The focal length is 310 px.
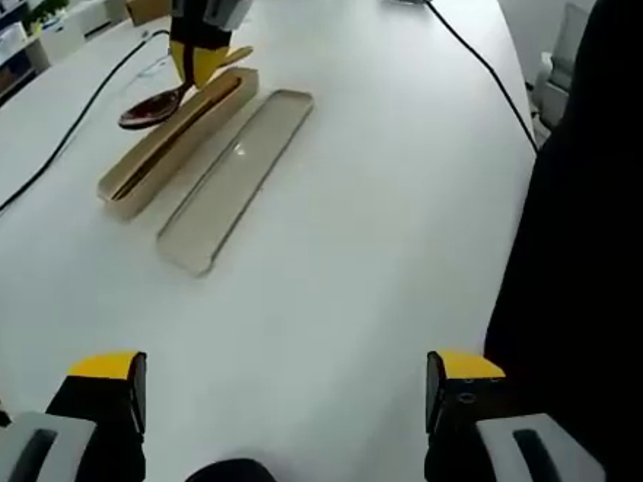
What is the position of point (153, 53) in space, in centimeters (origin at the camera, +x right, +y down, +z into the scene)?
(-33.0, -37.0, 46.3)

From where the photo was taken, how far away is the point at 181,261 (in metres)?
0.223

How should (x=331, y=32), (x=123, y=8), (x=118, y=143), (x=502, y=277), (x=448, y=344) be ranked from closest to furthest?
1. (x=448, y=344)
2. (x=502, y=277)
3. (x=118, y=143)
4. (x=331, y=32)
5. (x=123, y=8)

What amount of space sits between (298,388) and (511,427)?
141mm

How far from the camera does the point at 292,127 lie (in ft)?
1.011

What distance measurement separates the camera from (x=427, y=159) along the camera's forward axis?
0.284 meters

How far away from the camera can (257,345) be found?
7.53 inches

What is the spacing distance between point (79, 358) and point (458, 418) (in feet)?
0.819

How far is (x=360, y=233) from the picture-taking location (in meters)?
0.238

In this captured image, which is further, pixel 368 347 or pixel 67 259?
pixel 67 259

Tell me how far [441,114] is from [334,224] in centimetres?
20.9

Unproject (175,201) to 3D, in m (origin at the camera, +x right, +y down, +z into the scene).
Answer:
(-0.131, -0.034, 0.255)

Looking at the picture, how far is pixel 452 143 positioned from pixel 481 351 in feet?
0.702

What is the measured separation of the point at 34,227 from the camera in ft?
0.772

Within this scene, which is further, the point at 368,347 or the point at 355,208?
the point at 355,208

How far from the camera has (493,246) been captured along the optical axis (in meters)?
0.231

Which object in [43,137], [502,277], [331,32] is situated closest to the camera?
[502,277]

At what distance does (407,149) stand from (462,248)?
118 millimetres

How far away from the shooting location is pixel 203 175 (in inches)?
10.71

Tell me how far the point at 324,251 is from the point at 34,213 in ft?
1.128

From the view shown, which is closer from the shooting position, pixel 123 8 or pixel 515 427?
pixel 515 427

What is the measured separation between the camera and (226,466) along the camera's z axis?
0.137 meters

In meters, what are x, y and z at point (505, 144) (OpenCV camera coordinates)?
(0.217, -0.105, 0.302)
